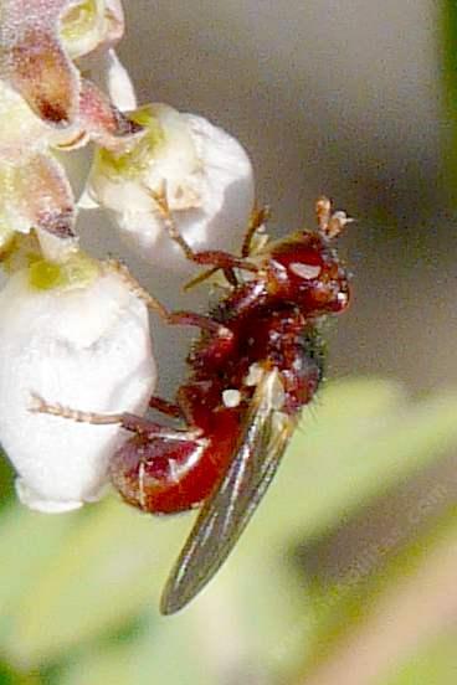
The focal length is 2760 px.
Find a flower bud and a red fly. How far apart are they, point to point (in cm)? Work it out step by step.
Flower bud: pixel (184, 183), depth ~ 6.2 cm
Red fly: pixel (231, 391), depth ~ 6.5 cm
Difference in the image plane ~ 0.5 cm
Depth difference = 6.5 - 6.2 = 0.3 cm
Total distance = sqrt(difference in the image plane**2 + depth difference**2) = sqrt(0.5**2 + 0.3**2) = 0.6 cm
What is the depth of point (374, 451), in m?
0.076
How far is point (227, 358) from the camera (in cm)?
6.5
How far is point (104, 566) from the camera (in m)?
0.074
